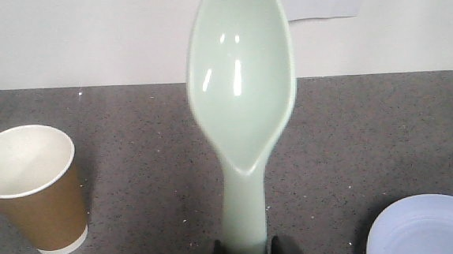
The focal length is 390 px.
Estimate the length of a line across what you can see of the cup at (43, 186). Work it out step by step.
Physical size ≈ 14.3 cm
Endpoints: (43, 125), (43, 253)
Size in pixels = 253 − 125 = 128 px
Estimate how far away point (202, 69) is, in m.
0.127
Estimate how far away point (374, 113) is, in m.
0.656
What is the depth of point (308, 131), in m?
0.615
